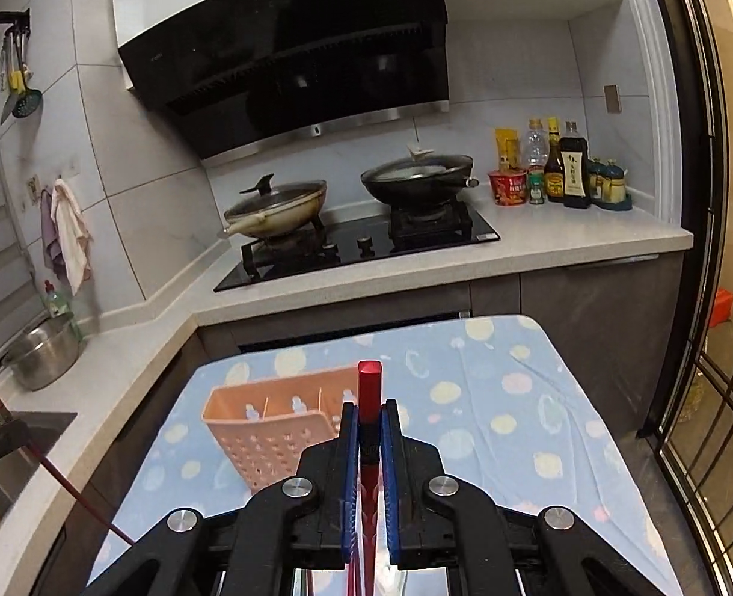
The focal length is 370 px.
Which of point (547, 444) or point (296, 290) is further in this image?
point (296, 290)

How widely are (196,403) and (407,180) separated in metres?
0.701

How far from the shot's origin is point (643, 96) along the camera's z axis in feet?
2.330

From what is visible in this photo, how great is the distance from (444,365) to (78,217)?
3.164 ft

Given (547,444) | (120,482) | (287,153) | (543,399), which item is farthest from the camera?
(287,153)

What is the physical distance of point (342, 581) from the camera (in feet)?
0.959

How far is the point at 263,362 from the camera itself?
66.9cm

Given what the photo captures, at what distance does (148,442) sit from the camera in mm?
616

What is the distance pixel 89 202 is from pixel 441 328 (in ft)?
3.012

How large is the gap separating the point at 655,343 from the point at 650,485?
0.526 m

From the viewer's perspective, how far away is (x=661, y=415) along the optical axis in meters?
0.967

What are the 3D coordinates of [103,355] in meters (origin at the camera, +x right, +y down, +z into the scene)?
(-0.672, 0.135, 0.769)

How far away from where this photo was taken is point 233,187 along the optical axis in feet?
4.314

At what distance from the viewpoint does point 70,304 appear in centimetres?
89.1

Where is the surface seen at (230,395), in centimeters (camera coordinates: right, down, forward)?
(-15.7, 11.0, 39.9)

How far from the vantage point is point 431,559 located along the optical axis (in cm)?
5.8

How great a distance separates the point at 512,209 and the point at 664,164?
1.678 ft

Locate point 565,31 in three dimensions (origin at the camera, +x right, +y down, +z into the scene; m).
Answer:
(0.717, -0.995, 0.960)

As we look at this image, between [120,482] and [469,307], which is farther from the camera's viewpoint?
[469,307]

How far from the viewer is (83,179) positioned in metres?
0.729

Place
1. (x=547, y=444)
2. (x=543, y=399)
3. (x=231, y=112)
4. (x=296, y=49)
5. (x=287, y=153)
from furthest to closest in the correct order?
(x=287, y=153) → (x=231, y=112) → (x=296, y=49) → (x=543, y=399) → (x=547, y=444)

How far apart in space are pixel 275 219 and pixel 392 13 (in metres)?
0.636

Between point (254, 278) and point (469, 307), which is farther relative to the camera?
point (254, 278)
